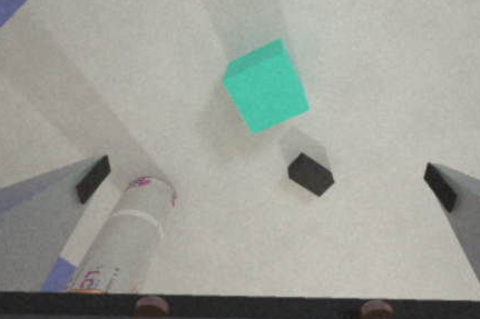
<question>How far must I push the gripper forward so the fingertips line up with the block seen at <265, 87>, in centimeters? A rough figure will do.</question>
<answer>13 centimeters along the approach axis.</answer>
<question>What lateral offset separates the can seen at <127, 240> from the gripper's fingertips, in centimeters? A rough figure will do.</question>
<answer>Probably 11 centimeters to the left.</answer>
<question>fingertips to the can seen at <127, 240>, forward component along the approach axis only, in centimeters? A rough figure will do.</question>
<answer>Approx. 10 centimeters.</answer>
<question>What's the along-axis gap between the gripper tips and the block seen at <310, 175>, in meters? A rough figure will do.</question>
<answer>Looks like 0.17 meters.</answer>
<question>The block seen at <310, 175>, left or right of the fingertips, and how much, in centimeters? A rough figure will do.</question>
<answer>Around 4 centimeters to the right.</answer>
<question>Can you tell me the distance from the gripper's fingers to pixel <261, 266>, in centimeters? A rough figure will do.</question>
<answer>Looks like 33 centimeters.</answer>
